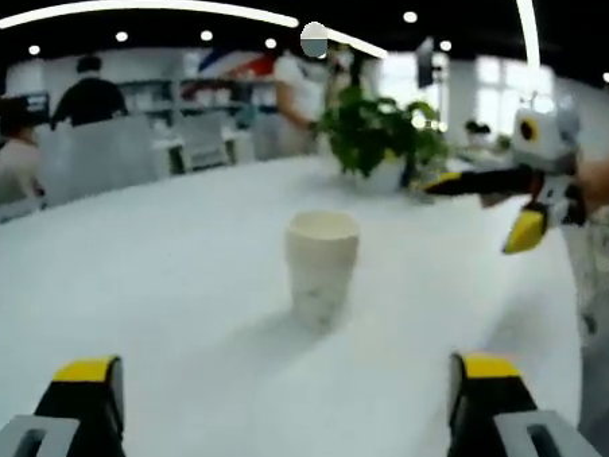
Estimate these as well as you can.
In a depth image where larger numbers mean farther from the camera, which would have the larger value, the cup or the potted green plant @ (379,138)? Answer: The potted green plant
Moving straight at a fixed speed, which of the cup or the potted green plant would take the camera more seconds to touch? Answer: The potted green plant
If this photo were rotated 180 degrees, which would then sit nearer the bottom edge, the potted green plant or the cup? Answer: The potted green plant
